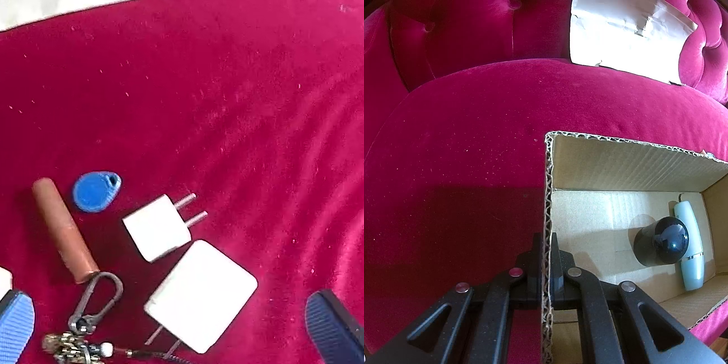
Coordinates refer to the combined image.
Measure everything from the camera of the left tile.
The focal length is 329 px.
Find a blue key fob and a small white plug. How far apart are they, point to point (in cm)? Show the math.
Blue key fob: at (94, 192), depth ≈ 21.6 cm
Small white plug: at (159, 227), depth ≈ 18.5 cm
Offset in the image plane ≈ 4.9 cm
Depth offset = 21.6 - 18.5 = 3.1 cm
Straight-line distance = sqrt(offset in the image plane^2 + depth offset^2) = sqrt(4.9^2 + 3.1^2) = 5.8 cm
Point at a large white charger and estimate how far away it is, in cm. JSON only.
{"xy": [202, 297], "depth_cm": 16.9}
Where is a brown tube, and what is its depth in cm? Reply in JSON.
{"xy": [64, 238], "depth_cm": 19.7}
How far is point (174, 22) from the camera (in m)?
0.28
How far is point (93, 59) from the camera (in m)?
0.27
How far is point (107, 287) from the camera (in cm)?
19.8
